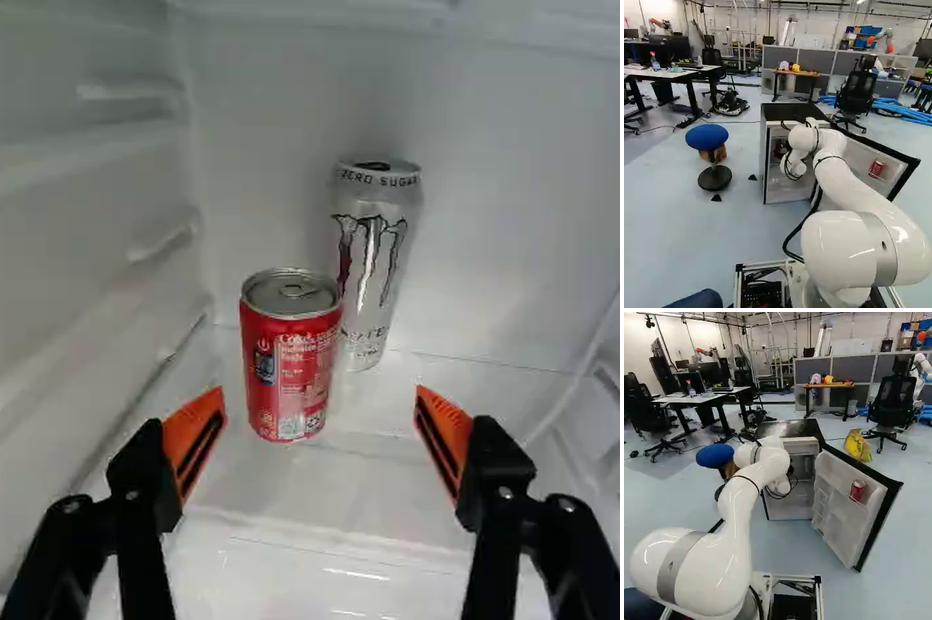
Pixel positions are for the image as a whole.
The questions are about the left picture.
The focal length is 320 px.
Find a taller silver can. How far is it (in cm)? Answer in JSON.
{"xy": [371, 261], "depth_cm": 20.4}
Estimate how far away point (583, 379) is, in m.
0.30
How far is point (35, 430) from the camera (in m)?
0.15
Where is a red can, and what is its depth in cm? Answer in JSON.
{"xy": [292, 355], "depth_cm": 16.4}
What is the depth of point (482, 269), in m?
0.27
